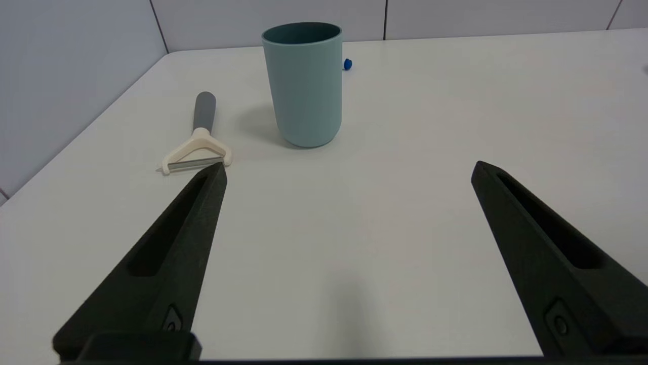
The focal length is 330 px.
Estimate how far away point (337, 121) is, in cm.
33.6
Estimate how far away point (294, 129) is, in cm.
32.0
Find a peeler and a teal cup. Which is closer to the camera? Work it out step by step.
Peeler: at (201, 140), depth ≈ 33.9 cm
Teal cup: at (295, 46), depth ≈ 26.2 cm
Compare the depths: 26.2 < 33.9
Answer: teal cup
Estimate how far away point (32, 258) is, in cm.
24.5
